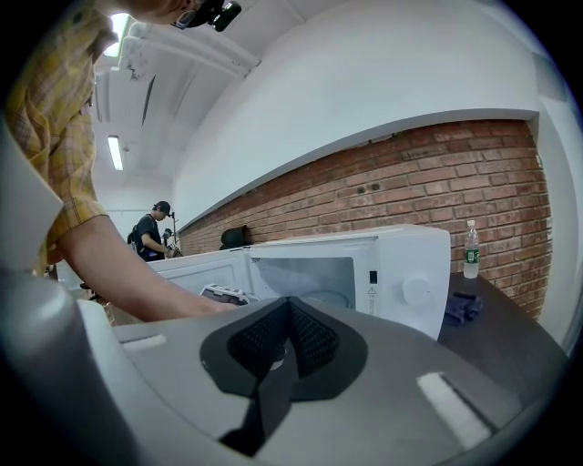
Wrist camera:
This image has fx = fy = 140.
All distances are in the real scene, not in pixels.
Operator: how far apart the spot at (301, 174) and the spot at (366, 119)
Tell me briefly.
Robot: approx 0.480 m
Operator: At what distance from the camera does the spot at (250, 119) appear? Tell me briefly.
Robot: Maybe 0.915 m.
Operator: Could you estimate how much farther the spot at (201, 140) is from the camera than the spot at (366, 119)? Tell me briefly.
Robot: 1.164 m behind.
